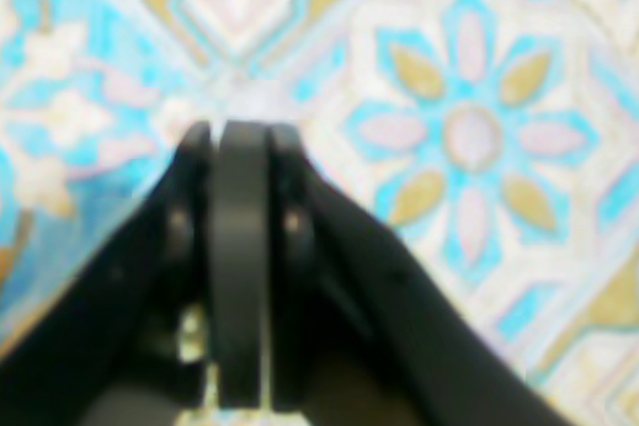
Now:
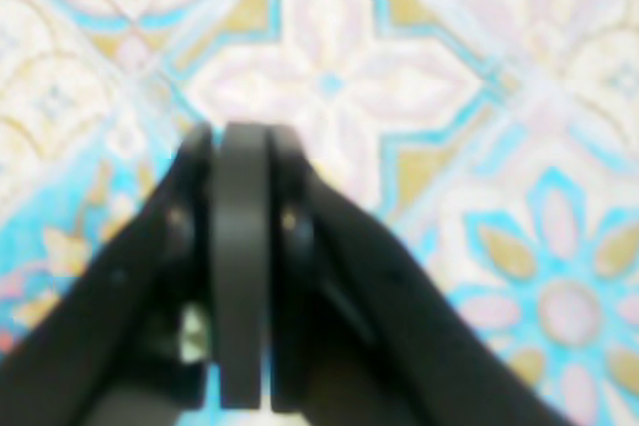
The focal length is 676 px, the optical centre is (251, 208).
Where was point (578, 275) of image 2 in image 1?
[483, 99]
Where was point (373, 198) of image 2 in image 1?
[282, 5]
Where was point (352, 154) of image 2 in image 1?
out of view
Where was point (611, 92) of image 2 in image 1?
out of view
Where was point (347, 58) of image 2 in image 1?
out of view
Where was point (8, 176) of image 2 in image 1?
out of view
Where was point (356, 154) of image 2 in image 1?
out of view
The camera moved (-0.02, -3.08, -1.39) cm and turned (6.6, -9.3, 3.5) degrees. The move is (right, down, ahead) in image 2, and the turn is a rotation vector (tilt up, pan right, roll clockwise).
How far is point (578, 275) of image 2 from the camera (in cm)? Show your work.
In image 1: (483, 99)
Lens distortion: small
With the camera's turn undone = (483, 99) rotated by (-6.6, 9.3, -3.5) degrees = (605, 155)
Shift in y = 155 - 275 = -120 px
Pixels from centre = 155 - 208 = -53 px
Depth = (focal length * move down - pixels from centre * move ahead) / shift = (676 * (-3.08) - (-53) * (-1.39)) / (-120) = (-2082.08 - 73.67) / (-120) = -2155.75 / (-120) = 18.0 cm
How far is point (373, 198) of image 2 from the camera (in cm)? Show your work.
In image 1: (282, 5)
Lens distortion: small
With the camera's turn undone = (282, 5) rotated by (-6.6, 9.3, -3.5) degrees = (381, 80)
Shift in y = 80 - 198 = -118 px
Pixels from centre = 80 - 208 = -128 px
Depth = (focal length * move down - pixels from centre * move ahead) / shift = (676 * (-3.08) - (-128) * (-1.39)) / (-118) = (-2082.08 - 177.92) / (-118) = -2260 / (-118) = 19.2 cm
